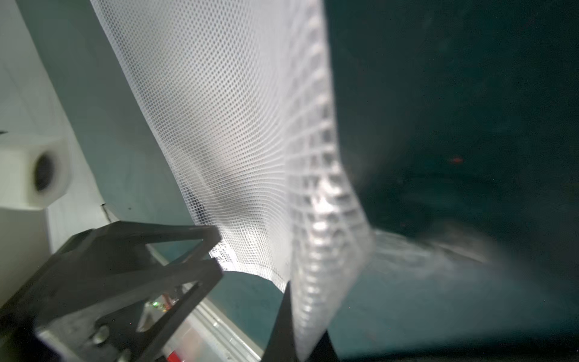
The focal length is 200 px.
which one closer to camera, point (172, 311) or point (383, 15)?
Point (383, 15)

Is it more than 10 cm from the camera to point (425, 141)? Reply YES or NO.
NO

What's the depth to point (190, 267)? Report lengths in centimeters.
13.2 cm

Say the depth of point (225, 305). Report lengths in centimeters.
27.3 cm

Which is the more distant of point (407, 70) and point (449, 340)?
Point (449, 340)

